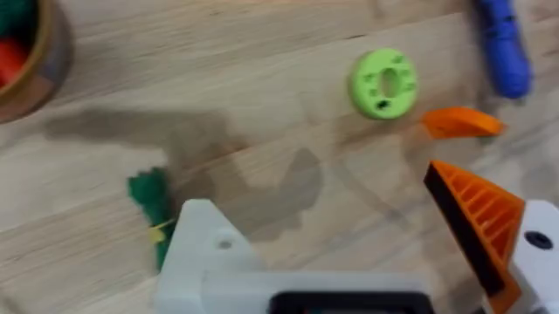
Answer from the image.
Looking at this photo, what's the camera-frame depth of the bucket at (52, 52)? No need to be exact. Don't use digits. twenty-three centimetres
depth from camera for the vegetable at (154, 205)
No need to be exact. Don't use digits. thirty centimetres
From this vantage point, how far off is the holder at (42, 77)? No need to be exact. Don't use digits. twenty-three centimetres
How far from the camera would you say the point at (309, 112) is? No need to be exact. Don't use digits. thirty-seven centimetres
